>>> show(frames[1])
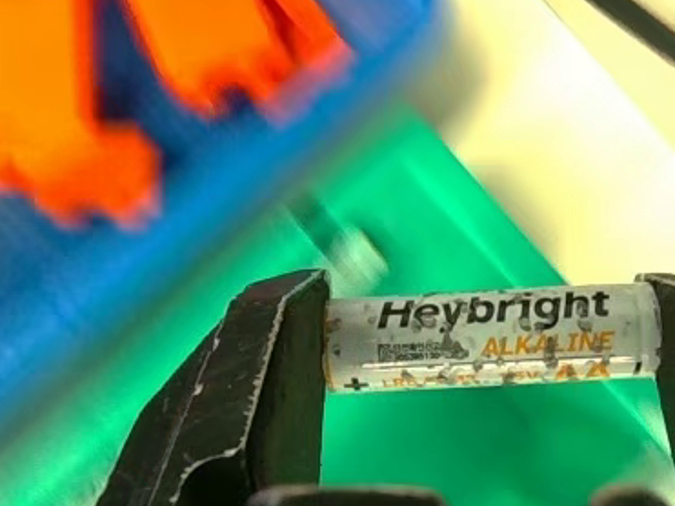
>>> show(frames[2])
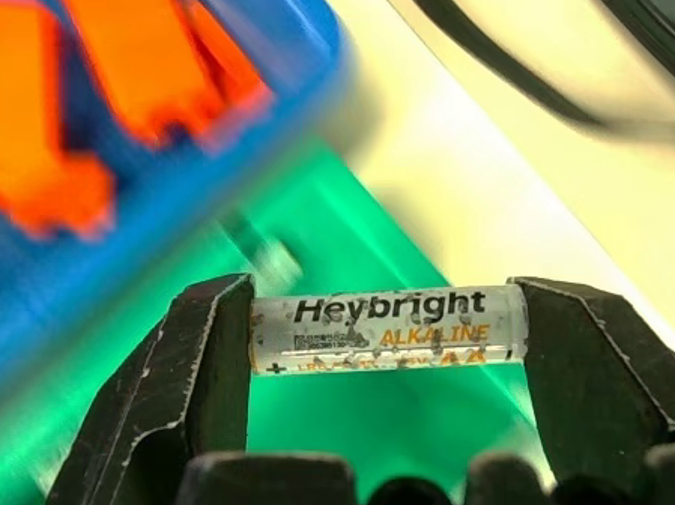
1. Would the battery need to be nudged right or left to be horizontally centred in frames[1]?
Left
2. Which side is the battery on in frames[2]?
Right
